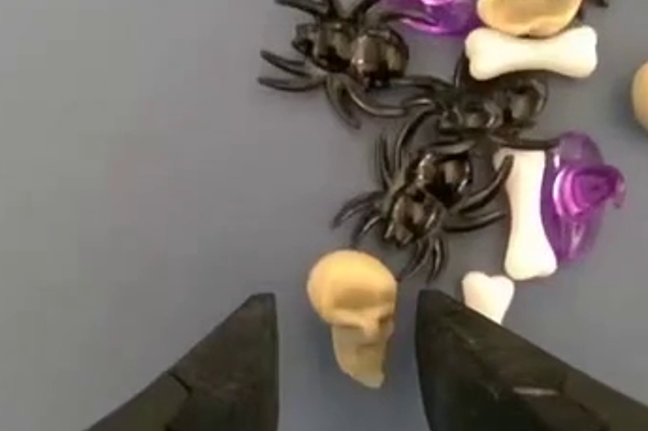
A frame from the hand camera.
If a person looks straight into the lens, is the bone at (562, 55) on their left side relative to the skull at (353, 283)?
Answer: yes
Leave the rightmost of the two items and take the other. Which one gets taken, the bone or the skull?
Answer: the skull
